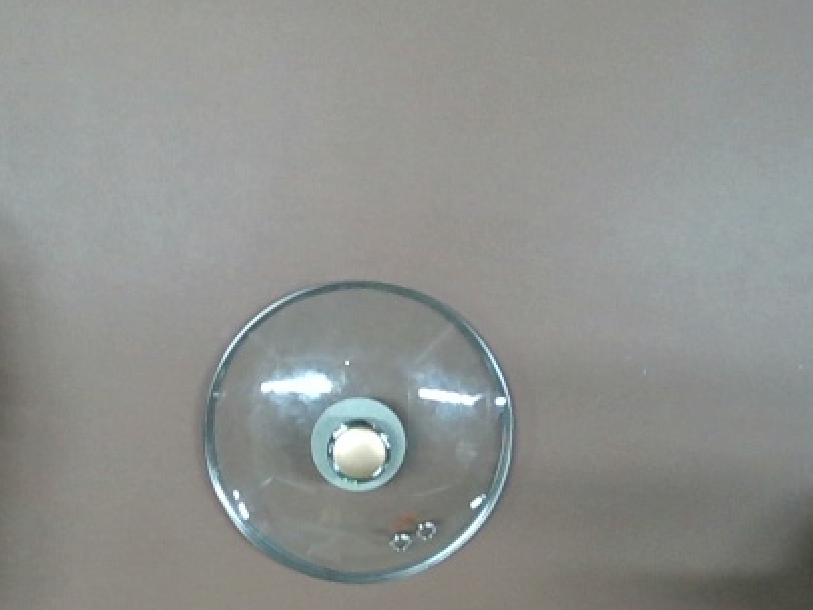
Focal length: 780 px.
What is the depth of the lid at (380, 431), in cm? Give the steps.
True size ≈ 24.0 cm
Edge pixels: (205, 431), (512, 431)
Size in the image = 512 - 205 = 307 px
Depth = focal length * true size / size in the image = 780 * 24.0 / 307 = 61.0 cm
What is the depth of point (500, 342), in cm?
60.0
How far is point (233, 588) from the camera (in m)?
0.632
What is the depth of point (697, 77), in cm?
57.1
